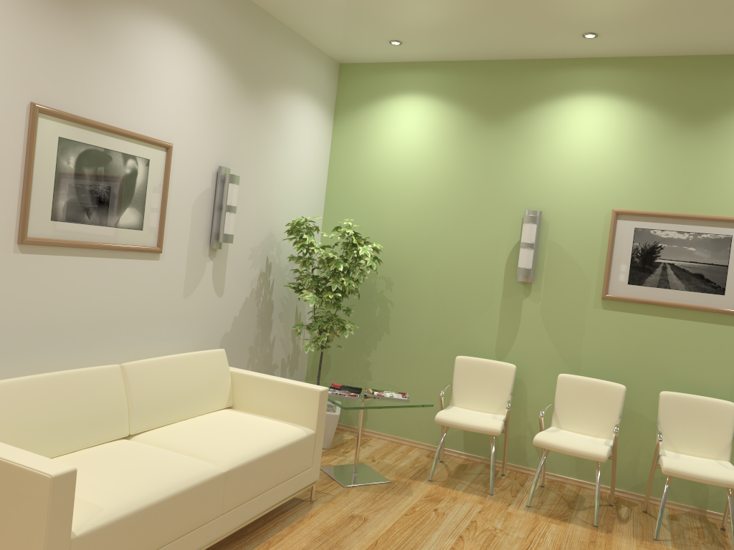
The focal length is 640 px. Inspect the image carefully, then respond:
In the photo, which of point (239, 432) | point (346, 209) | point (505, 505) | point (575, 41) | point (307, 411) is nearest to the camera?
point (239, 432)

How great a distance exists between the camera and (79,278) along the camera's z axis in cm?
350

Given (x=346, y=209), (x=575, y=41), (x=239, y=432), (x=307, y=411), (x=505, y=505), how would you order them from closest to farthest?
(x=239, y=432), (x=307, y=411), (x=505, y=505), (x=575, y=41), (x=346, y=209)

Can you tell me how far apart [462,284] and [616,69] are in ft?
6.79

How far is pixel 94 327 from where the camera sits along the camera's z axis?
3.63 meters

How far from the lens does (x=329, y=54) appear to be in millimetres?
5668

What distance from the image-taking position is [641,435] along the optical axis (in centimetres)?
480

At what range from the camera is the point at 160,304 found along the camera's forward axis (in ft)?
13.5

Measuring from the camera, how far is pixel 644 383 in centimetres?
480

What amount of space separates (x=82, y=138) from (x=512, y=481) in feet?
12.6

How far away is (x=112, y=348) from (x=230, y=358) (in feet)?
3.94

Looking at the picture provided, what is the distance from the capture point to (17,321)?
318cm

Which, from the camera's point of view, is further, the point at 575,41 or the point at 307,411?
the point at 575,41

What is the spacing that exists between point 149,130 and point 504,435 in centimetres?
356

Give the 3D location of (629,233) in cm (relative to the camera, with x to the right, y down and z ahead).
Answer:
(201, -32, 485)

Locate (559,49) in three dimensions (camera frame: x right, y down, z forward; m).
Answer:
(1.48, -1.73, 4.89)

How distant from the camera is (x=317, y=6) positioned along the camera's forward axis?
4.57 meters

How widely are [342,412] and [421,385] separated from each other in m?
0.82

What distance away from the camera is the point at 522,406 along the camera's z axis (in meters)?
5.16

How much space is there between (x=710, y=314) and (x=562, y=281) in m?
1.07

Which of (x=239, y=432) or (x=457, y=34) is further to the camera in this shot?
(x=457, y=34)

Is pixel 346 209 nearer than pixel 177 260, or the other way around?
pixel 177 260

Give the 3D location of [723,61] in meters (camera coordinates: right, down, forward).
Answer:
(2.59, -1.55, 4.61)
